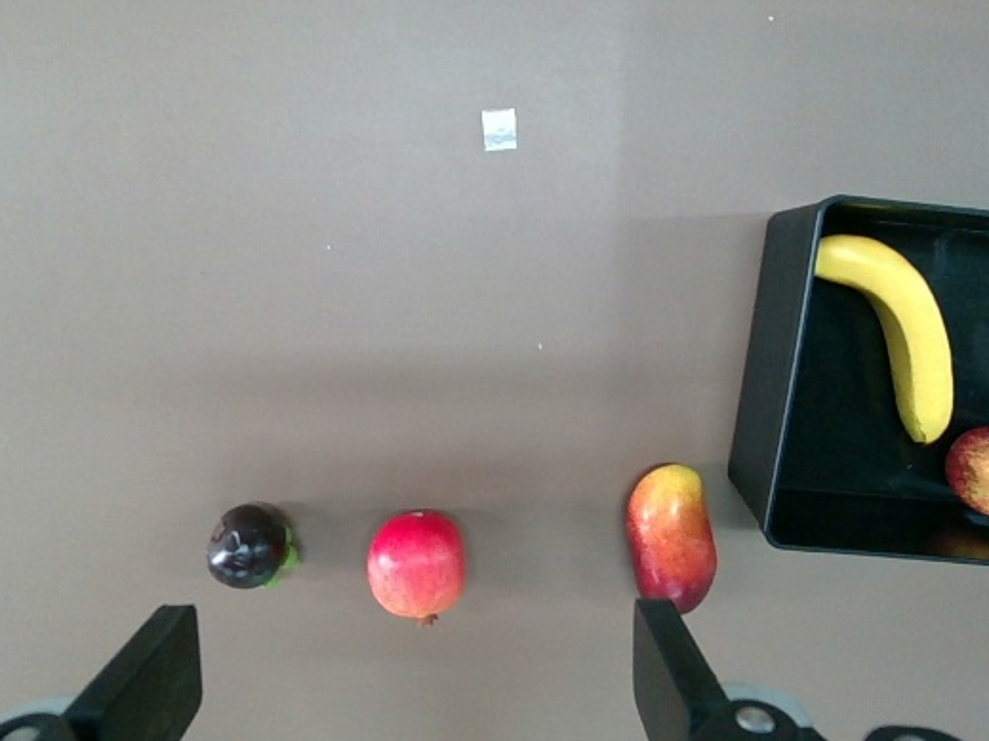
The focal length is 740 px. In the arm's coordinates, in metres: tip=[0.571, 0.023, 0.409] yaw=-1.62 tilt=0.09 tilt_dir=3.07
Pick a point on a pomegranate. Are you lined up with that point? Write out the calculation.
Pomegranate: at (416, 555)
Where the gripper would land: (454, 326)
Error right in the image ≈ -0.031 m
Error up in the image ≈ -0.162 m
Image right, in the arm's axes = (cos(yaw), sin(yaw)) = (cos(-1.62), sin(-1.62)) = (-0.049, -0.999)
Image up, in the arm's axes = (-sin(yaw), cos(yaw)) = (0.999, -0.049)
Move = error right × image right + error up × image up = -0.031 × (-0.049, -0.999) + (-0.162) × (0.999, -0.049) = (-0.160, 0.039) m
New position = tip + move = (0.571, 0.023) + (-0.160, 0.039) = (0.411, 0.062) m
Length of the move = √((-0.160)² + 0.039²) = 0.165 m
Lined up (within 0.02 m)? 0.165 ≥ 0.02, so no
